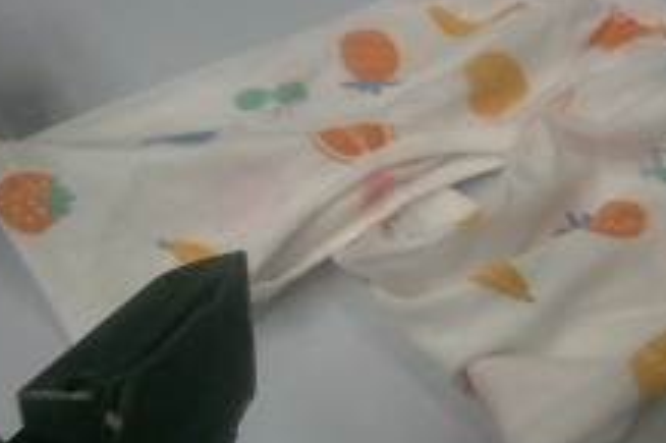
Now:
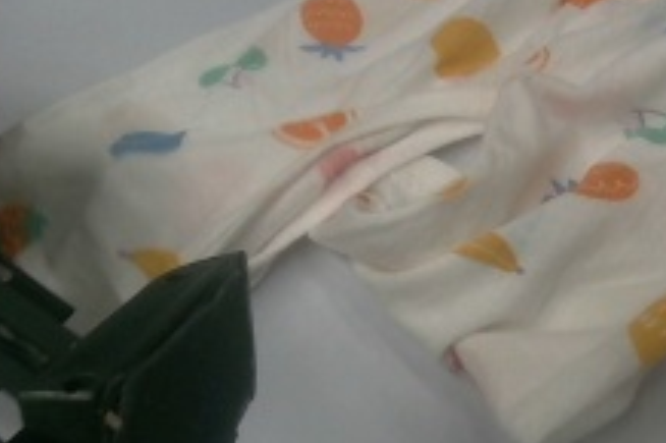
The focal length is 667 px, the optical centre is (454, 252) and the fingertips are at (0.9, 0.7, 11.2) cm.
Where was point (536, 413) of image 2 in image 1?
[540, 436]
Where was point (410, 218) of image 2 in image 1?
[430, 246]
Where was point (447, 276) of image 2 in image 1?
[462, 302]
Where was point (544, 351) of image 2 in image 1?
[550, 378]
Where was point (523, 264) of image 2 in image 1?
[534, 293]
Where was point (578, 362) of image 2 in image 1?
[582, 390]
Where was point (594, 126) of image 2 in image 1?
[611, 164]
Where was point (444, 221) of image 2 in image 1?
[461, 250]
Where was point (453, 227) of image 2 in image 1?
[470, 256]
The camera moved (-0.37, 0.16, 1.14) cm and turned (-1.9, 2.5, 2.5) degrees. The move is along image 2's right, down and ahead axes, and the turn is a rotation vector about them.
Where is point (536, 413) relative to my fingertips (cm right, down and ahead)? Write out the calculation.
In image 1: (540, 436)
Lens distortion: small
Corrected for the turn = (540, 436) rotated by (1.9, -2.5, -2.5) degrees = (517, 408)
Disparity in x = 517 - 536 = -19 px
Pixels from centre = 517 - 454 = 63 px
Depth = (focal length × move right - pixels from centre × move ahead) / disparity = (667 × (-0.37) - 63 × 1.14) / (-19) = (-246.79 - 71.82) / (-19) = -318.61 / (-19) = 16.8 cm
Right of the camera = (x - centre x) × depth / focal length = (536 - 454) × 16.8 / 667 = 2.1 cm
Down from the camera = (y - centre y) × depth / focal length = (413 - 252) × 16.8 / 667 = 4.1 cm
Offset = (right, down, depth) - fingertips = (2.1, 4.1, 16.8) - (0.9, 0.7, 11.2) = (1.2, 3.4, 5.6) cm
If I closed now, would that point be between the fingertips? no
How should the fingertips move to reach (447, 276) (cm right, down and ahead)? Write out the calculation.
In image 1: (462, 302)
Lens distortion: small
Corrected for the turn = (462, 302) rotated by (1.9, -2.5, -2.5) degrees = (435, 280)
Disparity in x = 435 - 447 = -12 px
Pixels from centre = 435 - 454 = -19 px
Depth = (focal length × move right - pixels from centre × move ahead) / disparity = (667 × (-0.37) - (-19) × 1.14) / (-12) = (-246.79 - (-21.66)) / (-12) = -225.13 / (-12) = 18.8 cm
Right of the camera = (x - centre x) × depth / focal length = (447 - 454) × 18.8 / 667 = -0.2 cm
Down from the camera = (y - centre y) × depth / focal length = (276 - 252) × 18.8 / 667 = 0.7 cm
Offset = (right, down, depth) - fingertips = (-0.2, 0.7, 18.8) - (0.9, 0.7, 11.2) = (-1.1, 0.0, 7.6) cm
If I closed now, would that point be between the fingertips? no
